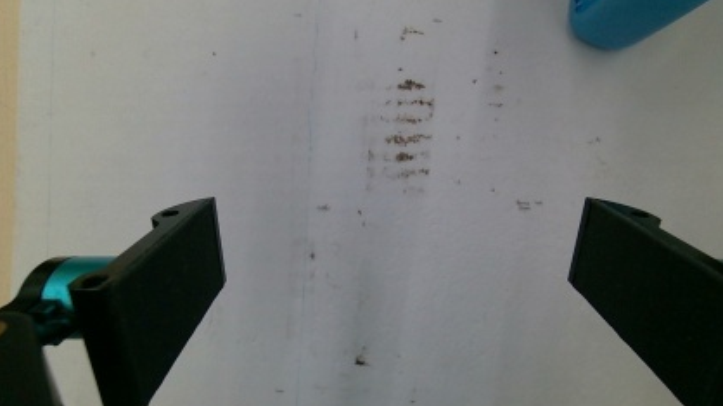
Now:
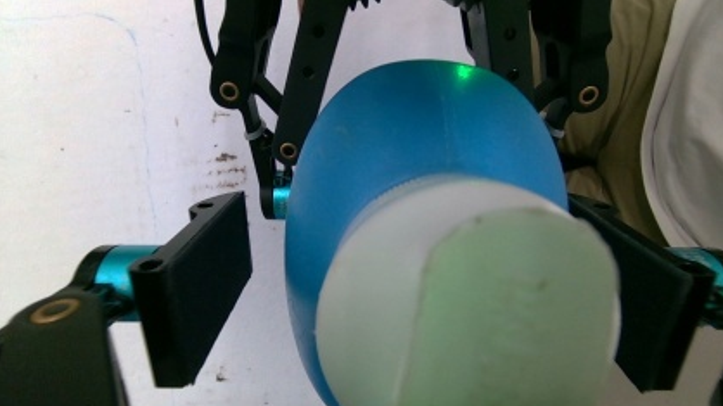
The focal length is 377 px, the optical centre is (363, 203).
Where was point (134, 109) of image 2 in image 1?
[306, 14]
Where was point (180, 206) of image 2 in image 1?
[345, 139]
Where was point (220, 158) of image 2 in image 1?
[404, 85]
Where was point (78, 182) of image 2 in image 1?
[226, 95]
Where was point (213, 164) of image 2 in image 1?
[393, 93]
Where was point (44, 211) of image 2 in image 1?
[181, 126]
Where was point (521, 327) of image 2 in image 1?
moved
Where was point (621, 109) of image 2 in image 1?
out of view
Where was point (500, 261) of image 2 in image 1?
out of view
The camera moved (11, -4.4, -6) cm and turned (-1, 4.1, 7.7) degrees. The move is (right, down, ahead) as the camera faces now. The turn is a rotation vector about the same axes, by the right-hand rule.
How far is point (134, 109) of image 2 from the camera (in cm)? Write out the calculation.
In image 1: (306, 14)
Lens distortion: small
With the camera's turn undone = (306, 14) rotated by (1, -4.1, -7.7) degrees = (251, 14)
Shift in x = 251 - 134 = 117 px
Pixels from centre = 251 - 363 = -112 px
Depth = (focal length × move right - pixels from centre × move ahead) / shift = (377 × 11 - (-112) × (-6)) / 117 = (4147 - 672) / 117 = 3475 / 117 = 29.7 cm
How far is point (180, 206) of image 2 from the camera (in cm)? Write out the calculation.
In image 1: (345, 139)
Lens distortion: small
With the camera's turn undone = (345, 139) rotated by (1, -4.1, -7.7) degrees = (309, 137)
Shift in x = 309 - 180 = 129 px
Pixels from centre = 309 - 363 = -54 px
Depth = (focal length × move right - pixels from centre × move ahead) / shift = (377 × 11 - (-54) × (-6)) / 129 = (4147 - 324) / 129 = 3823 / 129 = 29.6 cm
